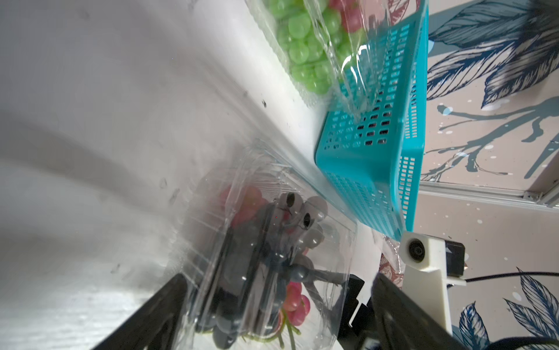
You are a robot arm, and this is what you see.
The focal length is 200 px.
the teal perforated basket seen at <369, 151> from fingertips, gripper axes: right by 0.093 m, up by 0.015 m, forward by 0.124 m
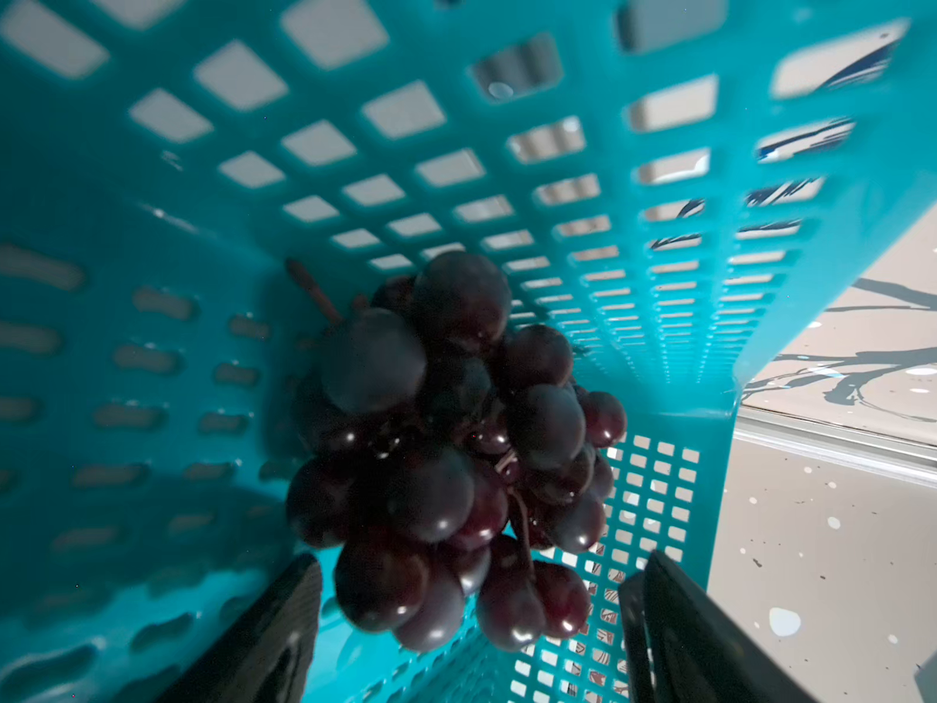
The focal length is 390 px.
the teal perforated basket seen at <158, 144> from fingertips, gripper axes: left by 0.043 m, up by 0.086 m, back by 0.004 m
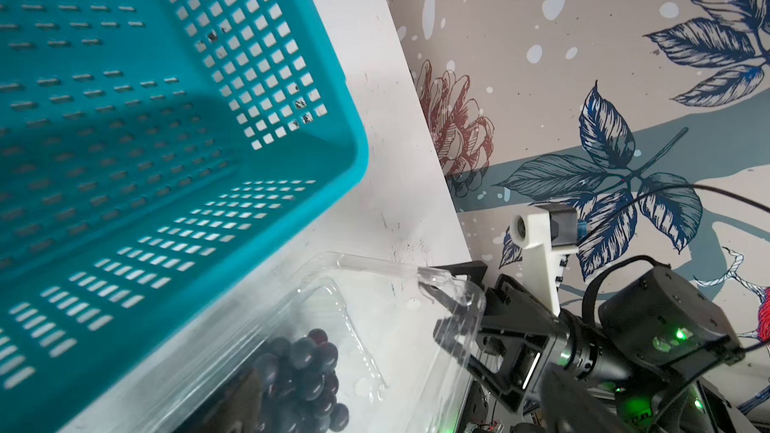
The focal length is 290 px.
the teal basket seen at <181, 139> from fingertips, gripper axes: left by 0.158 m, up by 0.040 m, forward by 0.146 m
